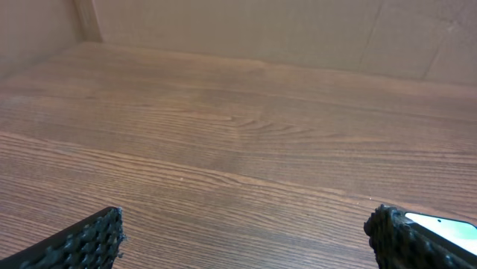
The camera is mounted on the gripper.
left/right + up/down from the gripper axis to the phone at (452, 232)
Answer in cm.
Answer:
Go 22.3 centimetres to the right and 12.9 centimetres down.
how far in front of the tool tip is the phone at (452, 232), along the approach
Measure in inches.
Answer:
The phone at (452, 232): 4.3 inches.
